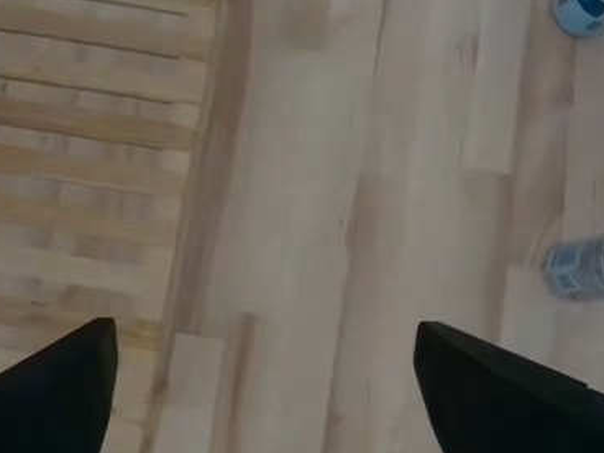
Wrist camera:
[request] Please tell me the depth of the surface at (407, 33) as seen from the camera. Roughly is fine. Write numbers in words.
[reply] Fifty-one centimetres.
[request] Is the surface at (210, 411) in excess of 60 centimetres from the lens?
[reply] No.
[request] From where the camera stands, is the surface at (558, 435) or the surface at (178, 18) closer?
[reply] The surface at (558, 435).
[request] How far is the surface at (210, 411) to the surface at (420, 155)? Roughly is fine. Write numbers in words.
[reply] Twenty-nine centimetres.
